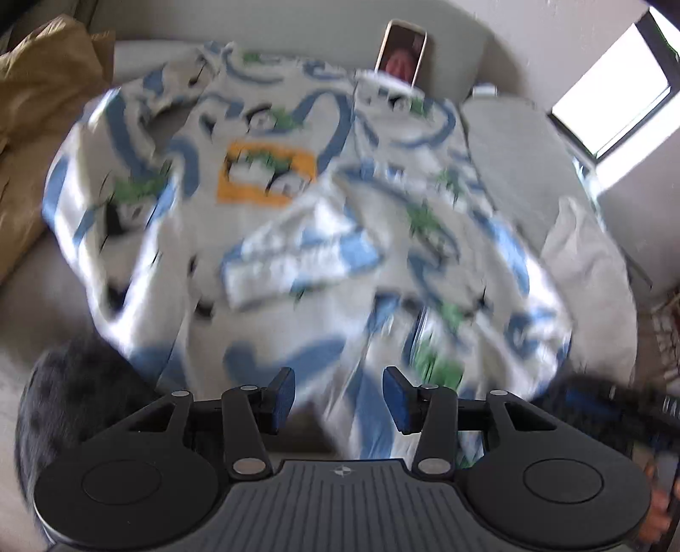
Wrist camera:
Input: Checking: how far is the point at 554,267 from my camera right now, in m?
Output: I'd say 0.35 metres.
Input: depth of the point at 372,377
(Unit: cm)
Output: That's 22 centimetres.
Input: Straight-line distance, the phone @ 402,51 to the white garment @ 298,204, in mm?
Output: It comes to 478 millimetres.
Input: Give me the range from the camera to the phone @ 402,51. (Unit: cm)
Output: I'd say 48 centimetres.
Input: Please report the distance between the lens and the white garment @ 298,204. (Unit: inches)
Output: Maybe 11 inches.
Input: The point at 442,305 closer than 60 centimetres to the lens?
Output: Yes
